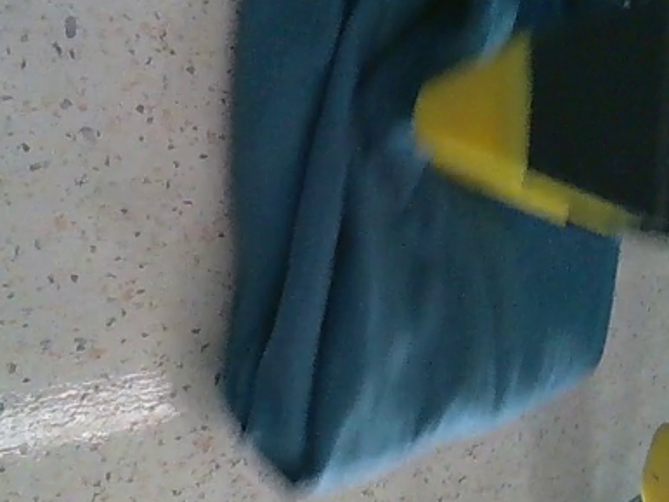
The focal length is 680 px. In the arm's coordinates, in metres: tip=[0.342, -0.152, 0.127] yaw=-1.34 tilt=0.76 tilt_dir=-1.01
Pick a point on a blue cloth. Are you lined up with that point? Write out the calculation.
Blue cloth: at (408, 312)
Spot straight below the gripper: (15, 258)
Gap right in the picture ~ 0.111 m
Gap up in the picture ~ -0.032 m
Picture right, in the arm's axes = (cos(yaw), sin(yaw)) = (cos(-1.34), sin(-1.34)) = (0.229, -0.973)
Picture up, in the arm's axes = (-sin(yaw), cos(yaw)) = (0.973, 0.229)
Move = gap right * picture right + gap up * picture up = 0.111 * (0.229, -0.973) + (-0.032) * (0.973, 0.229) = (-0.006, -0.115) m
Goal = tip + move = (0.342, -0.152) + (-0.006, -0.115) = (0.336, -0.267) m
Distance to move = sqrt((-0.006)**2 + (-0.115)**2) = 0.115 m
Lined up (within 0.02 m)? 0.115 >= 0.02, so no
